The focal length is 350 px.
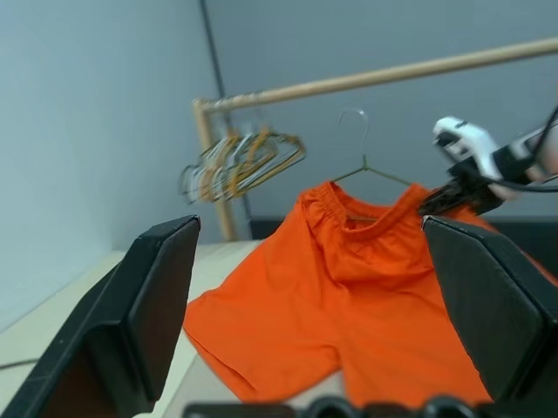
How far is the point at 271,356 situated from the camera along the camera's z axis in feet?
1.293

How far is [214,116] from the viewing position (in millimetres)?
720

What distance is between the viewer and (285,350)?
0.398 metres

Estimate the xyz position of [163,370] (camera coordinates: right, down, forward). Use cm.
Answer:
(-2.5, 3.5, 7.6)

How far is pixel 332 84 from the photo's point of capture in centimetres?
69.4

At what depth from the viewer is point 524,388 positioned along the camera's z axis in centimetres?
6.5

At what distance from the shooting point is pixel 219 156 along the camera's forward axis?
2.213ft

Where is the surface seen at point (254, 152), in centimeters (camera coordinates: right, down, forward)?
(-4.7, -11.6, 69.2)

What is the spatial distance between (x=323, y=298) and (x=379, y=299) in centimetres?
7.0

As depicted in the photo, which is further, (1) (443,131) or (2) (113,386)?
(1) (443,131)

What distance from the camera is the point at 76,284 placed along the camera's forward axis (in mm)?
696

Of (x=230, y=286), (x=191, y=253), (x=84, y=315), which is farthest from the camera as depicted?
(x=230, y=286)

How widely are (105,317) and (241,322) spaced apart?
406 mm

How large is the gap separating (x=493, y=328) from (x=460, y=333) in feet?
0.049

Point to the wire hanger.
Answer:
(364, 166)

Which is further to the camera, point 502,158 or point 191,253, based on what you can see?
point 502,158

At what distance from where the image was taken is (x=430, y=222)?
10.6cm

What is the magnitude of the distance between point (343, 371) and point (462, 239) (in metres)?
0.317
